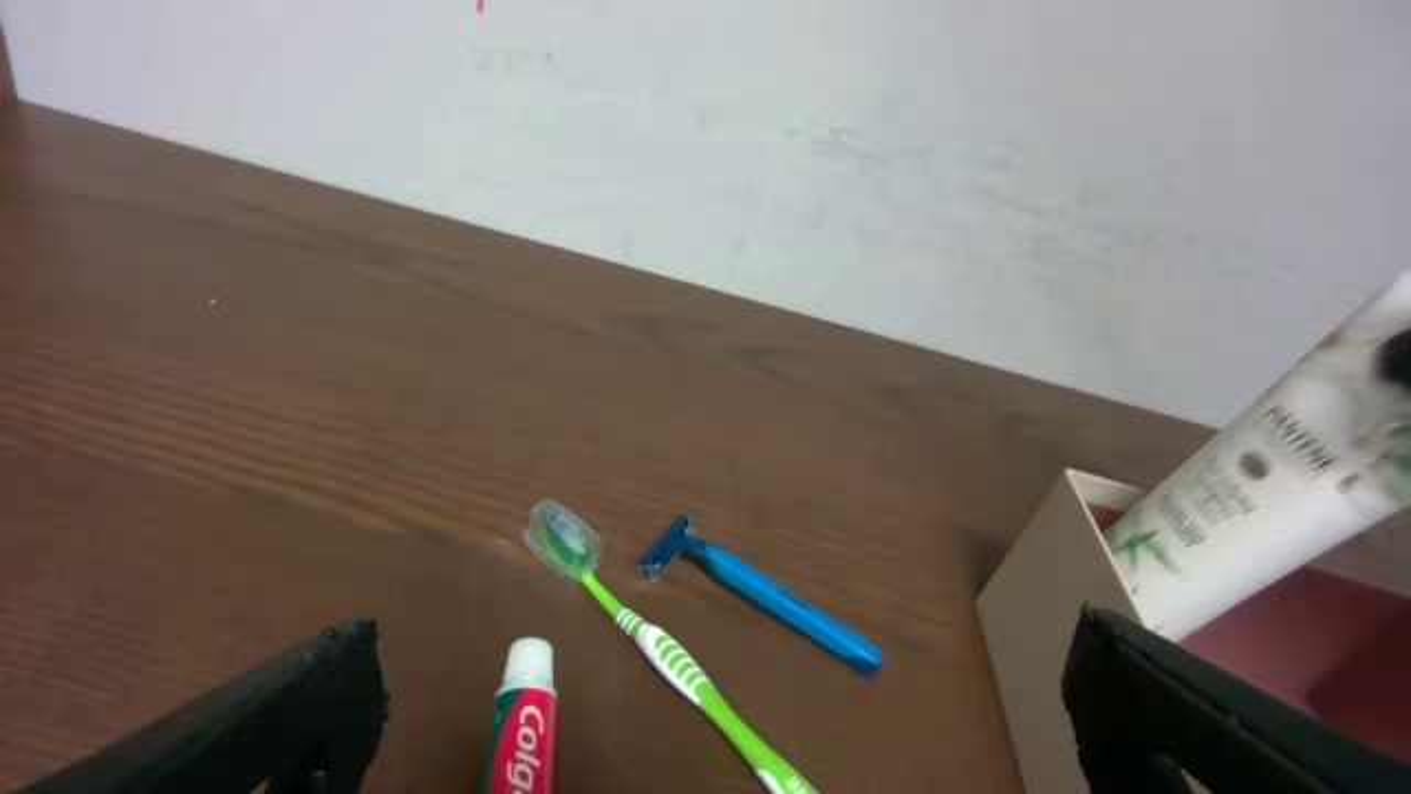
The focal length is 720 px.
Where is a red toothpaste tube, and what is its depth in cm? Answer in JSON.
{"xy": [525, 702], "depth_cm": 23.9}
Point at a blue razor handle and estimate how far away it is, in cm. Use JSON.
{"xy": [801, 616], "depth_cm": 31.9}
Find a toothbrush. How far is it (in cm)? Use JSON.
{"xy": [561, 539], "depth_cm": 31.5}
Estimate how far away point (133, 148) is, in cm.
55.1
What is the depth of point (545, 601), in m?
0.303
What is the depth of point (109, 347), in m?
0.360
